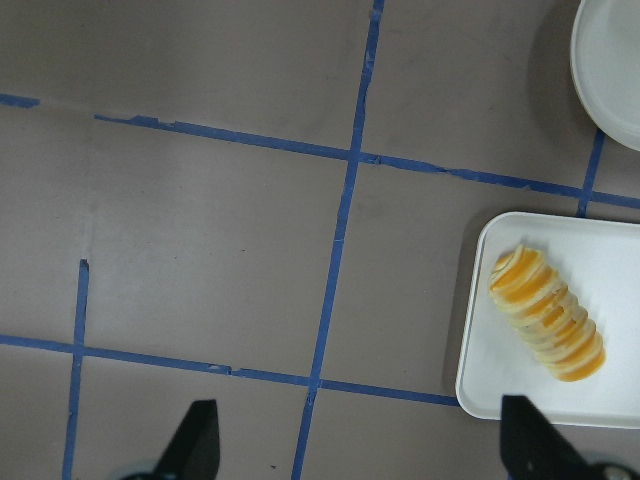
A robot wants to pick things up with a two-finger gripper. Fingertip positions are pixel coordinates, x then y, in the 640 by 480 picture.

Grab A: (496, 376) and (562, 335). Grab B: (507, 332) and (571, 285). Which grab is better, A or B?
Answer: B

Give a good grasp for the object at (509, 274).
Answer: [[506, 337], [577, 285]]

